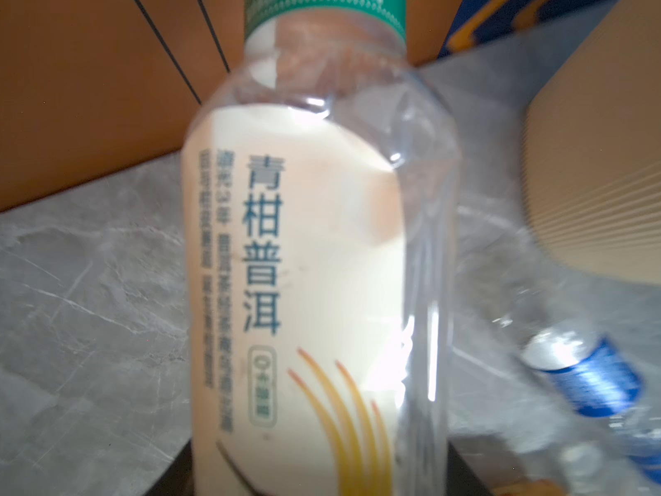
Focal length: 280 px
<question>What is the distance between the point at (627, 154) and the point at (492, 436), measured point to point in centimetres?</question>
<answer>Roughly 23cm.</answer>
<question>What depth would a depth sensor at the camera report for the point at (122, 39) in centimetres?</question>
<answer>Roughly 19cm.</answer>
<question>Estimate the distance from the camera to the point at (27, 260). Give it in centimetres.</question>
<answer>Roughly 27cm.</answer>
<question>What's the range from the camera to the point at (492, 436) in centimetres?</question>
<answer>Roughly 25cm.</answer>
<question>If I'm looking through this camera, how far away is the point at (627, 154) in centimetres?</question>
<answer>Roughly 19cm.</answer>
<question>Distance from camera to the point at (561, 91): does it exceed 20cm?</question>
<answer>Yes.</answer>
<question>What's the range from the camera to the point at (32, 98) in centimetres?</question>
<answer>Roughly 20cm.</answer>
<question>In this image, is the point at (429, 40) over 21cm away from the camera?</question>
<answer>Yes.</answer>
